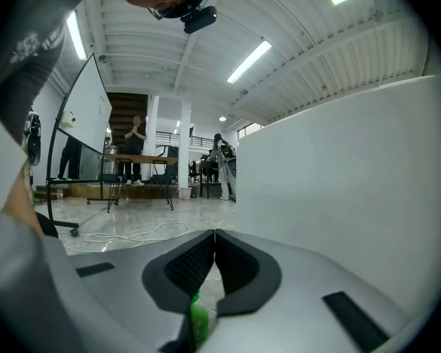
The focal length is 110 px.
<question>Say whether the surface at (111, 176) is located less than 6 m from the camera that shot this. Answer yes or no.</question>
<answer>Yes.</answer>
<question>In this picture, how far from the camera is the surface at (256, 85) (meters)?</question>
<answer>In camera coordinates, the surface at (256, 85) has a depth of 2.481 m.</answer>
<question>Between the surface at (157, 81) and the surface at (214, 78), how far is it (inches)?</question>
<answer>The surface at (157, 81) lies at a distance from the surface at (214, 78) of about 58.5 in.</answer>
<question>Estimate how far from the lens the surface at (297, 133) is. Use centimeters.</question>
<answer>In this image, the depth of the surface at (297, 133) is roughly 16.9 cm.</answer>
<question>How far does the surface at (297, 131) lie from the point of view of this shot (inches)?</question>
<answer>The z-distance from the camera to the surface at (297, 131) is 6.6 in.</answer>
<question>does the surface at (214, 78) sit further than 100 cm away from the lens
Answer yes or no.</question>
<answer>Yes.</answer>
